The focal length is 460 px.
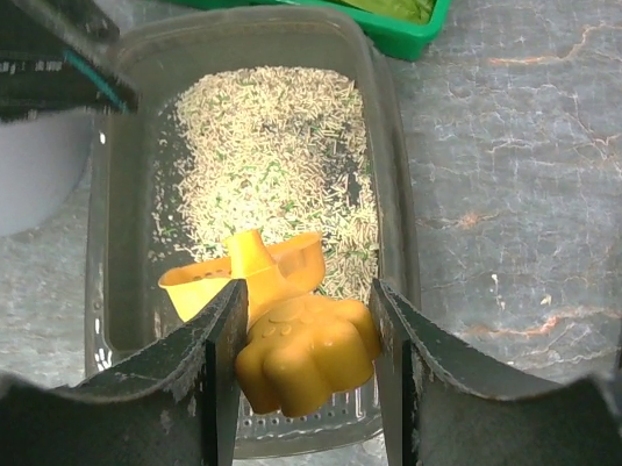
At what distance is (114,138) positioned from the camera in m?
0.391

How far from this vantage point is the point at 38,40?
178mm

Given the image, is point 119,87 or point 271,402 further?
point 119,87

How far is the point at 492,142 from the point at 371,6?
0.559 ft

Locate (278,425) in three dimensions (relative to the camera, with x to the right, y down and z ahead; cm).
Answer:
(-2.3, 13.8, 32.4)

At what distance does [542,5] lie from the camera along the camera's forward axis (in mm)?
461

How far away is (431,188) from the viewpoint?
1.403 feet

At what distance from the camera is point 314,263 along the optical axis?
0.246m

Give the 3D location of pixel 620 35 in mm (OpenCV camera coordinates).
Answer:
(309, -197, 447)

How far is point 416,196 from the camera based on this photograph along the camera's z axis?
427mm

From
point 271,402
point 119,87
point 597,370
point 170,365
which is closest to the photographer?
point 170,365

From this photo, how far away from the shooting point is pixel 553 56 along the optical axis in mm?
448

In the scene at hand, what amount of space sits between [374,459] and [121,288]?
255 millimetres

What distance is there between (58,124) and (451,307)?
0.395 meters

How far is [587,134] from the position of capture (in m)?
0.426

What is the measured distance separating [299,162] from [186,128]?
0.401 feet

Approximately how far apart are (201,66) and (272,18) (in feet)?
0.355

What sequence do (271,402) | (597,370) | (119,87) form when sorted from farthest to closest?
1. (597,370)
2. (119,87)
3. (271,402)

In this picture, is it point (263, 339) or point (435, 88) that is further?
point (435, 88)

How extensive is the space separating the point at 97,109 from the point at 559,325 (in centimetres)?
38.9

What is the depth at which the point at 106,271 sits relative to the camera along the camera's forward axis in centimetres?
34.6

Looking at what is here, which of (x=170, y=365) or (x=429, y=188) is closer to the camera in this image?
(x=170, y=365)

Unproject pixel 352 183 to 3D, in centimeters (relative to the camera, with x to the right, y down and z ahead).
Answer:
(4.0, -4.7, 43.2)
